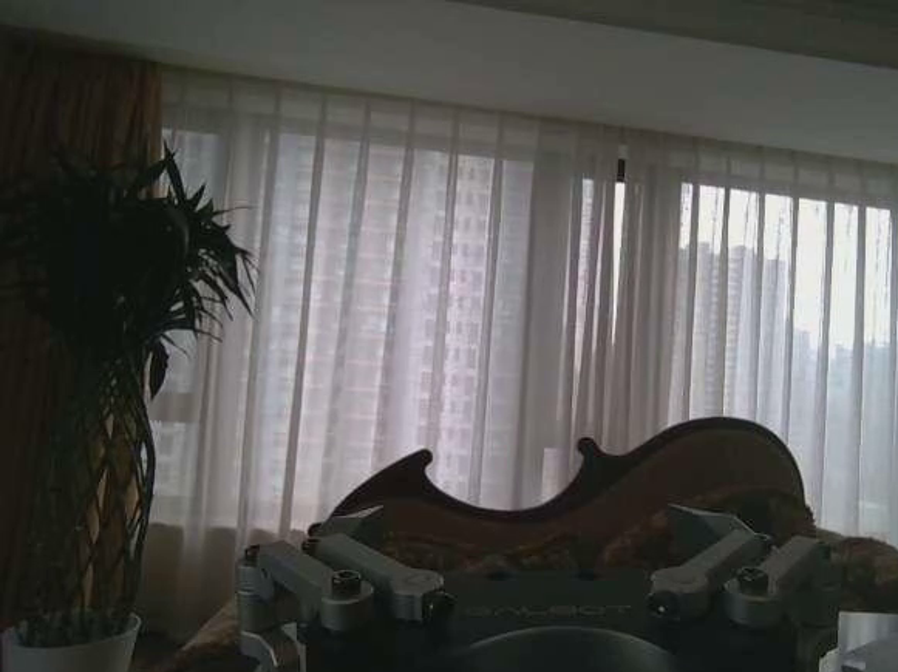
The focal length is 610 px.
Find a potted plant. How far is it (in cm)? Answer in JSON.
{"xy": [121, 258], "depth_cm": 168.0}
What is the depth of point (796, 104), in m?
2.247
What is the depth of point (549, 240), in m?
2.701
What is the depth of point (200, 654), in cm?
102.6
